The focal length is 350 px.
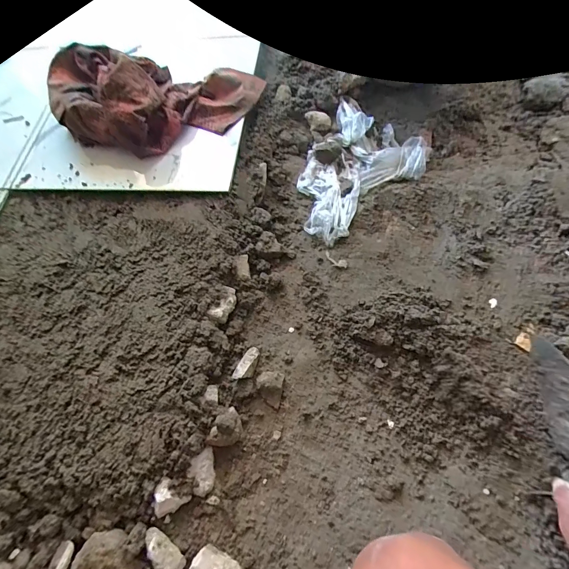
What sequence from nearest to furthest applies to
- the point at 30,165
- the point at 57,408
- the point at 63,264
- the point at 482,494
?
the point at 482,494 → the point at 57,408 → the point at 63,264 → the point at 30,165

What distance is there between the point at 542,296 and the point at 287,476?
1.728ft

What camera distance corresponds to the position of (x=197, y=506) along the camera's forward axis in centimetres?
53.6

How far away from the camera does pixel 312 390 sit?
60.2 centimetres

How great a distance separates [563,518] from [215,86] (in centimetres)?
93.5

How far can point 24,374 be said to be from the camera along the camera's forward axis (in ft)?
1.950

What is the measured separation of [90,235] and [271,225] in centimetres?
36.5

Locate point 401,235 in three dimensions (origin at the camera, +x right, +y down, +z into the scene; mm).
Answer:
(233, -97, 696)

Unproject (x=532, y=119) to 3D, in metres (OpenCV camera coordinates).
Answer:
(0.533, -0.354, 0.748)

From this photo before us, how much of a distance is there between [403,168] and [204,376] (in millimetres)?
582

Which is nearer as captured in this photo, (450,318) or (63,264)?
(450,318)

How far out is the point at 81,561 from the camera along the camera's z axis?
0.490 meters

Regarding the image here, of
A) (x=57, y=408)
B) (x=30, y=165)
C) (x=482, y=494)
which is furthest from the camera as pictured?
(x=30, y=165)

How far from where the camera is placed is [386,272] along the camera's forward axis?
66.9cm

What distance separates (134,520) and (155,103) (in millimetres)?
755

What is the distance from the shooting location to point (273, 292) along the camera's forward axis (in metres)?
0.671

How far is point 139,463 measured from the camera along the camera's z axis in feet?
1.725

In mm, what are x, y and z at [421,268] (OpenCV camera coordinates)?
(260, -30, 661)

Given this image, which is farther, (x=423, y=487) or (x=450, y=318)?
(x=450, y=318)

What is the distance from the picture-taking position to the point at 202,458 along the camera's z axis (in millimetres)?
544

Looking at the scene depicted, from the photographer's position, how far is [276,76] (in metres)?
0.881

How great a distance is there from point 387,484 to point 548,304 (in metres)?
0.404

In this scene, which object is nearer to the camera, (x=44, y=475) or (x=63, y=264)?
(x=44, y=475)
